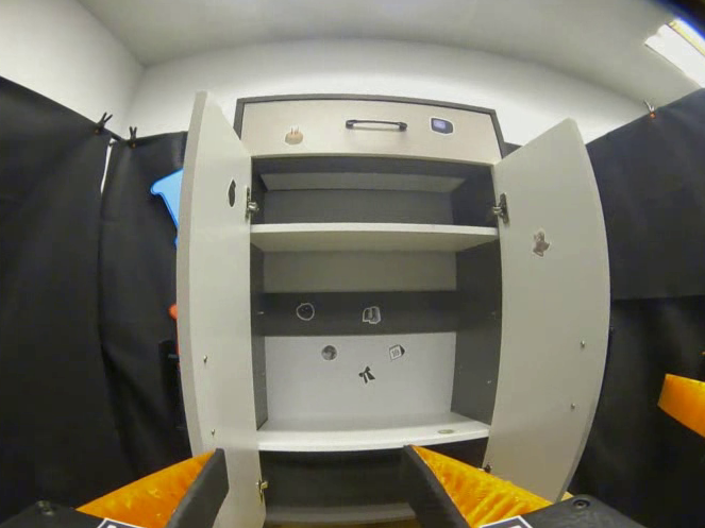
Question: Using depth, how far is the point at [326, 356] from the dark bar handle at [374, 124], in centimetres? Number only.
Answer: 58.7

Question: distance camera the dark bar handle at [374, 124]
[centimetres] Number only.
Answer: 56.4

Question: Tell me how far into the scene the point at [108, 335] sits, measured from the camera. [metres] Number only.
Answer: 0.838

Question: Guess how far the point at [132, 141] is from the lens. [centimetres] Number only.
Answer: 96.2

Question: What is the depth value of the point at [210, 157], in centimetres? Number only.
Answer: 35.8

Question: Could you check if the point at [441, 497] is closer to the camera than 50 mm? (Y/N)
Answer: N.

